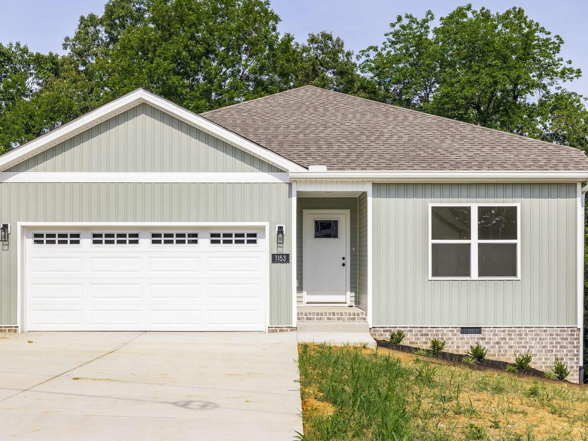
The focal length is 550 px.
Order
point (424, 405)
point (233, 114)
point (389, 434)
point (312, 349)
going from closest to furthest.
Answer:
point (389, 434) < point (424, 405) < point (312, 349) < point (233, 114)

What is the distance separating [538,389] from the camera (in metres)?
6.51

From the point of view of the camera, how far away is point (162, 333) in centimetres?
1028

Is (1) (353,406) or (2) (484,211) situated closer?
(1) (353,406)

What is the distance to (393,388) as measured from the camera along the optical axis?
5656 mm

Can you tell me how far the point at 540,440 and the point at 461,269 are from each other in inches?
236

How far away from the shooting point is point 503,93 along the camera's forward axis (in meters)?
25.5

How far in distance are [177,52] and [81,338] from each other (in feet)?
60.2

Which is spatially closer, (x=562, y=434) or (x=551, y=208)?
(x=562, y=434)

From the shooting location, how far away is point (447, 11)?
27111 mm

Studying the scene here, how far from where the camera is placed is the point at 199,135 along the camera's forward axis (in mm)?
10381

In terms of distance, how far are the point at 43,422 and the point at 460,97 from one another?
22.9 m

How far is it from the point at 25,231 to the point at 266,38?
19125 millimetres

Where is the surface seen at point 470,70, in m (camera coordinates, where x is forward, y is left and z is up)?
(25.13, -8.02, 6.81)

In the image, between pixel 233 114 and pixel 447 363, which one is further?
pixel 233 114

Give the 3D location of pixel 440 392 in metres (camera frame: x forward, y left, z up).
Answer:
(5.99, -1.59, -1.87)

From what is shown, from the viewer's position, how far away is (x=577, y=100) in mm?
25849

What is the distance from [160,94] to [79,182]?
1570 centimetres

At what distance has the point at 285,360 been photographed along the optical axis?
7.72 meters

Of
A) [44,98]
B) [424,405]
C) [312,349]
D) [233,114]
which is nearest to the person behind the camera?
[424,405]

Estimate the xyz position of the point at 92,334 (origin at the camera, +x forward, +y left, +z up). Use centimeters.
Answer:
(1012, 373, -210)

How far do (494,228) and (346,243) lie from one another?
126 inches

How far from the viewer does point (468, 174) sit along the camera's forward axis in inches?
407
